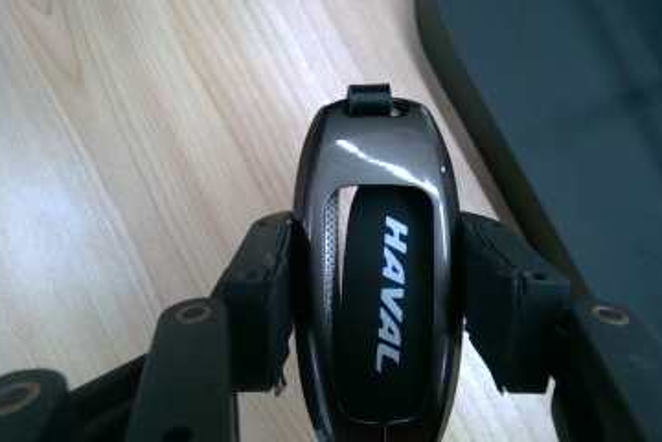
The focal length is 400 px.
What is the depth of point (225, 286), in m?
0.067
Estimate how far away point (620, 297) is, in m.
0.206
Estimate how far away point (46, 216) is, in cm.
19.3
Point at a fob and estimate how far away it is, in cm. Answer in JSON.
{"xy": [376, 297], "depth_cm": 8.4}
